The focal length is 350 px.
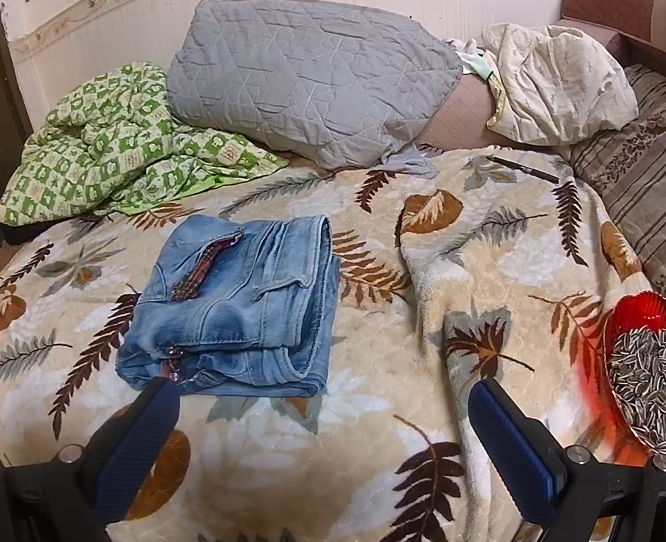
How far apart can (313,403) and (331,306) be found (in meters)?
0.100

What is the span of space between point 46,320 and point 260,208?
38.2cm

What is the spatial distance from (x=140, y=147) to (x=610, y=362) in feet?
2.584

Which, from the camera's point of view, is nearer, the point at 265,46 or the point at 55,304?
the point at 55,304

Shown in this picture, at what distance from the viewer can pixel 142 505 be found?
0.713 feet

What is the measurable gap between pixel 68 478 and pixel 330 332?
0.950 feet

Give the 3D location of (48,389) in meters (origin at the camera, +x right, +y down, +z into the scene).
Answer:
(-0.334, 0.138, 0.291)

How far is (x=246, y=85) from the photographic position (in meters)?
0.581

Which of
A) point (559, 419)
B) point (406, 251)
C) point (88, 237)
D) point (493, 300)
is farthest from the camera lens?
point (88, 237)

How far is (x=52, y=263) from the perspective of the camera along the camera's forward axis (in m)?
0.460

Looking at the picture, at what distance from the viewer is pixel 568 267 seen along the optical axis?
0.389m

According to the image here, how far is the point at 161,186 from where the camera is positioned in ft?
1.919

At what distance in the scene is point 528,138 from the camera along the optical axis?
629 millimetres

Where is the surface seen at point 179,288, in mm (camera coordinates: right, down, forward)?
(-150, 17, 319)

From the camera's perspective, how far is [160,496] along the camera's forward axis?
0.224 metres

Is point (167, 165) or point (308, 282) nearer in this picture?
point (308, 282)

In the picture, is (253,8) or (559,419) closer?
(559,419)

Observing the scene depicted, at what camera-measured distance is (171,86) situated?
0.639 metres

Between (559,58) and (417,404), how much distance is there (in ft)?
2.389

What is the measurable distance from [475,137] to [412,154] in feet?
0.552

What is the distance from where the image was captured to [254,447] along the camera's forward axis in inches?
10.23

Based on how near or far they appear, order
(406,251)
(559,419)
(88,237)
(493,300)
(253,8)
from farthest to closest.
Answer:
(253,8) > (88,237) > (406,251) > (493,300) > (559,419)

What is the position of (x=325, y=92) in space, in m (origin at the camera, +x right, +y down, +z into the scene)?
(-0.011, -0.313, 0.558)
